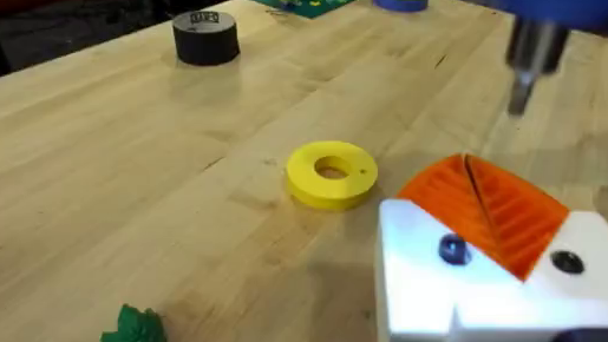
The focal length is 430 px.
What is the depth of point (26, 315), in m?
0.289
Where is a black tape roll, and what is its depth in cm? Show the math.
Location: (207, 46)
Endpoints: (176, 42), (237, 33)
Apparent span = √((237 − 176)² + (42 − 33)²) = 62 px
True span ≈ 8.1 cm
Depth = focal length × true span ÷ apparent span = 430 × 8.1 ÷ 62 = 56.2 cm
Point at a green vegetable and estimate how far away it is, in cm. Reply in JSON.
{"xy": [139, 337], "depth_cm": 26.0}
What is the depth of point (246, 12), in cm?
78.1
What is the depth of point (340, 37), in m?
0.728
